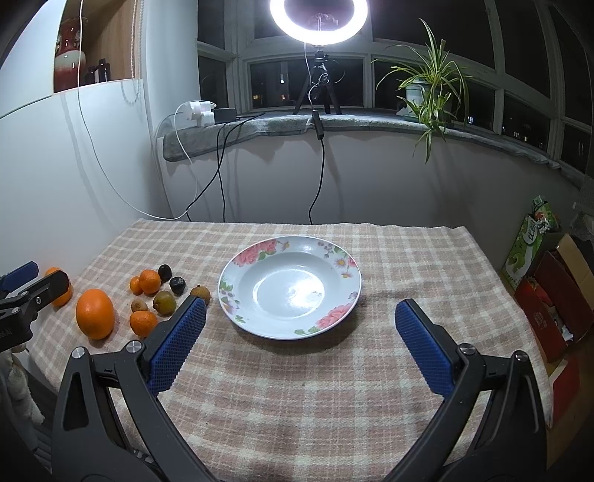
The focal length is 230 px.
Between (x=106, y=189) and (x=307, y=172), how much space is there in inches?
20.20

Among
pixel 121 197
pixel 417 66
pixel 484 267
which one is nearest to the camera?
pixel 484 267

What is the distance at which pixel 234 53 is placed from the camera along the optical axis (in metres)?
0.929

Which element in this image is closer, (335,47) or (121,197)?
(121,197)

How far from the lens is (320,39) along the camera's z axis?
435mm

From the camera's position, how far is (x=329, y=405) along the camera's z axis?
0.543ft

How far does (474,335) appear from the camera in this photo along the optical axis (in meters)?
0.199

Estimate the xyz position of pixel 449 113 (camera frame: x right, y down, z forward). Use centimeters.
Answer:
(29.2, -23.5, 32.7)

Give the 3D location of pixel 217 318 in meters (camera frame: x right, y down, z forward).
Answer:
(-0.103, 0.106, 0.262)

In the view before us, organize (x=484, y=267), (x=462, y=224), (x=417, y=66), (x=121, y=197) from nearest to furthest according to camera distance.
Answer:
(x=484, y=267)
(x=121, y=197)
(x=462, y=224)
(x=417, y=66)

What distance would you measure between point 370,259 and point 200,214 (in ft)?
1.745

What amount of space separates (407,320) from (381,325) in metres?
0.168

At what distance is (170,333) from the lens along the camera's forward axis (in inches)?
2.86

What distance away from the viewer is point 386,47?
0.832 metres

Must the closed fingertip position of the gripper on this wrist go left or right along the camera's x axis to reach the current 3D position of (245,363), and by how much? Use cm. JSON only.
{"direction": "left", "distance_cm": 5.8}

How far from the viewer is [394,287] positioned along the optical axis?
0.291 m

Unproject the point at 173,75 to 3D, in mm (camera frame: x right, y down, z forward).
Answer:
(-423, -535, 541)

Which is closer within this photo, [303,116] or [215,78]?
[303,116]

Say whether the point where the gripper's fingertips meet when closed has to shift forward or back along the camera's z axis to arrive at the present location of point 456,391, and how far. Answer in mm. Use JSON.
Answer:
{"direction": "back", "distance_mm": 87}

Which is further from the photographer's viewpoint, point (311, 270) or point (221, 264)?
point (221, 264)

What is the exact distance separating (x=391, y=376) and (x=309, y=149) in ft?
1.584

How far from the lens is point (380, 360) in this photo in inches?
7.90

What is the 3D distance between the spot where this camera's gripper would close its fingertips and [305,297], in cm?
16.0

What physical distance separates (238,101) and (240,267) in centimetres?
116.2

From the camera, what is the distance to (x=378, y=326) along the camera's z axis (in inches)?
9.43

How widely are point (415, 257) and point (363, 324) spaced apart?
0.552 ft

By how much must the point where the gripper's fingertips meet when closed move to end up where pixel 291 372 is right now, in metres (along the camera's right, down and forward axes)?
(-0.009, 0.102, 0.070)
